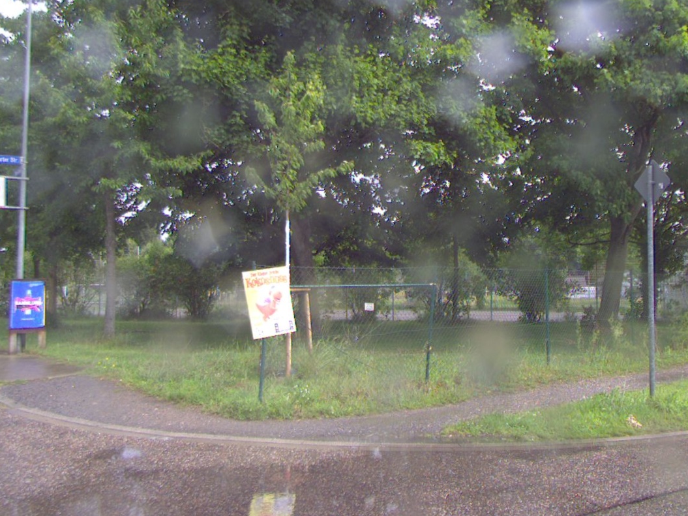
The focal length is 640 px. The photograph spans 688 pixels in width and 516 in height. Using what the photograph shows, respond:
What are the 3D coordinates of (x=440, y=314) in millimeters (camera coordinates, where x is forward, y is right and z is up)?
(31229, 4684, -2604)

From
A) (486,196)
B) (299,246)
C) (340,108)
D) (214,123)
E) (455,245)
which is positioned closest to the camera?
(340,108)

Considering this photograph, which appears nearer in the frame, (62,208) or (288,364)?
(288,364)

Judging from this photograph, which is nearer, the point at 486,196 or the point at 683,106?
the point at 683,106

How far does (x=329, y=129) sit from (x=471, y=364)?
5.95 m

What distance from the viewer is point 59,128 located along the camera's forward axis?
13.7 meters

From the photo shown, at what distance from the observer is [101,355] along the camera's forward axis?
10.6m

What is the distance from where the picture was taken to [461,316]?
28.1m

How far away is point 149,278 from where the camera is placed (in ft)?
113

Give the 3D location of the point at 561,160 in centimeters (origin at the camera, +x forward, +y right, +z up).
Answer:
(1508, 506, 219)

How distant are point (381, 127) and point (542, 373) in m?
5.88

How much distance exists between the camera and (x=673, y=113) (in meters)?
13.9

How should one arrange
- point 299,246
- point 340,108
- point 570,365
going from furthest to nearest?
point 299,246, point 340,108, point 570,365

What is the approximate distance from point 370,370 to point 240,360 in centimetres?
241

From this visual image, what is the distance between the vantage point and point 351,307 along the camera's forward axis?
32.3 metres

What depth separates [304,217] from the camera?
18944 millimetres

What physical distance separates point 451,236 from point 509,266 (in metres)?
4.92

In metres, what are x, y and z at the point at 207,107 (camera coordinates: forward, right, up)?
(14.69, -3.15, 3.33)

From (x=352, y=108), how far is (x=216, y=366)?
5794mm

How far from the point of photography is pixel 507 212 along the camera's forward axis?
89.0 ft

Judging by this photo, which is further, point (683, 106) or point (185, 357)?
point (683, 106)

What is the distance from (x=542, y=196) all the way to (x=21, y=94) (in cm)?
1663

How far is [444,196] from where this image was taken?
26704 mm
